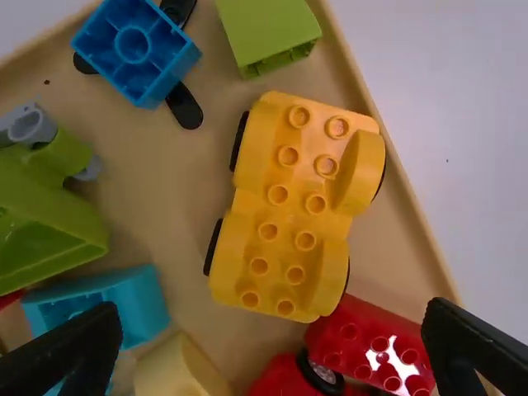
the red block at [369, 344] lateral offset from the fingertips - 4.6 cm right
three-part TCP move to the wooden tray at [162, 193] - 5.4 cm left, 0.7 cm up and 7.3 cm forward
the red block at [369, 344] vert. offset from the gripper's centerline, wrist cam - 5.5 cm down
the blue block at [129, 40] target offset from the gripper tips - 5.4 cm left, 7.4 cm up and 6.4 cm forward
